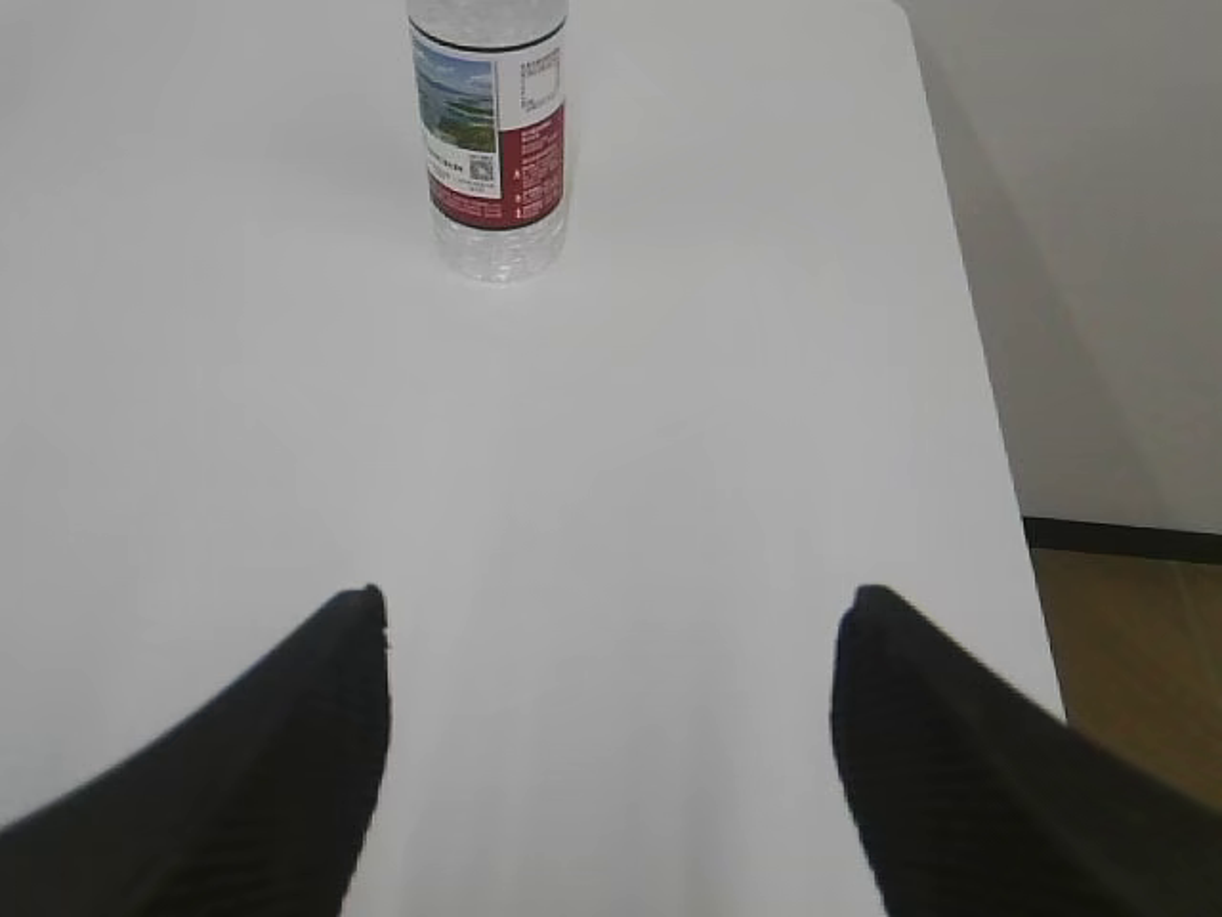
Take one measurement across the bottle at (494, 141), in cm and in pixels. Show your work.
Physical span ≈ 6.0 cm
Edges: (424, 141), (564, 141)
Span in pixels = 564 - 424 = 140 px
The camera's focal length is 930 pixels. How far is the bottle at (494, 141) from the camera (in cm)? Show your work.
Distance = focal length * physical span / span in pixels = 930 * 6.0 / 140 = 39.9 cm
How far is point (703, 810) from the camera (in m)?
0.304
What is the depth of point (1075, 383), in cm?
96.8
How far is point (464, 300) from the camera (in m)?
0.449
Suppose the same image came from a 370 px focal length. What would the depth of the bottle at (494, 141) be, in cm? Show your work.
Distance = focal length * physical span / span in pixels = 370 * 6.0 / 140 = 15.9 cm
